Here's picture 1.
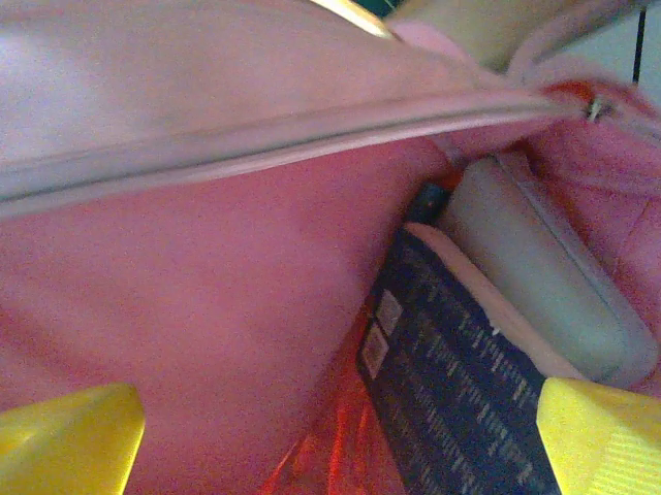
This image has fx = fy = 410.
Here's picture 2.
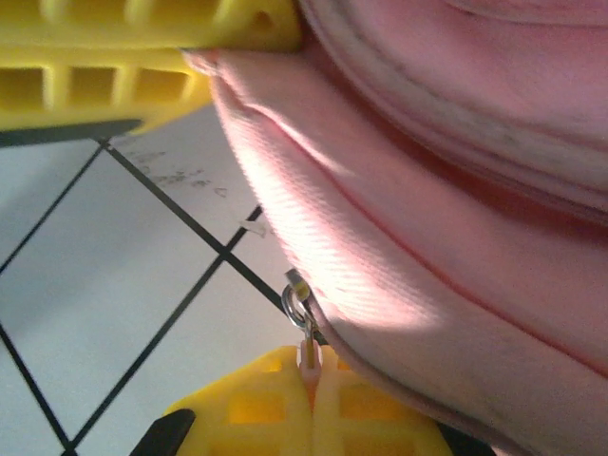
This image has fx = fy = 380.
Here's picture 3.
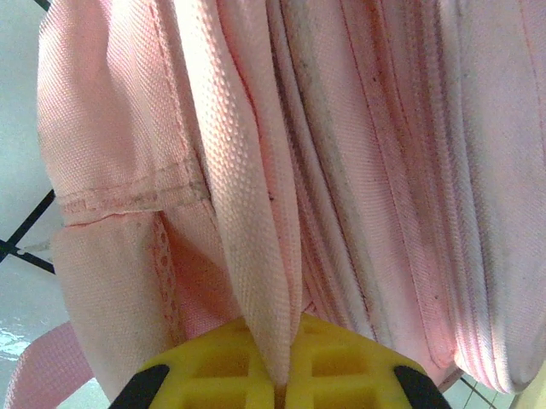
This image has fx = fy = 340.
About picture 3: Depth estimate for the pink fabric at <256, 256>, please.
about 2.6in
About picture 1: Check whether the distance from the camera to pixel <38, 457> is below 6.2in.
yes
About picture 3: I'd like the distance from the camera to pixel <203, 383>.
about 2.3in
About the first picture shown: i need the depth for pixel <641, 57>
about 11.0in
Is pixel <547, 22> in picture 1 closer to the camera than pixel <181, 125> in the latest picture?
no
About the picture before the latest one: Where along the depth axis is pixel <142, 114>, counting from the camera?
about 2.9in
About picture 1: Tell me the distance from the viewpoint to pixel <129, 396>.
about 3.5in
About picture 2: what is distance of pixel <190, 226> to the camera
about 6.4in
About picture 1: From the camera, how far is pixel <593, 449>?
about 2.9in
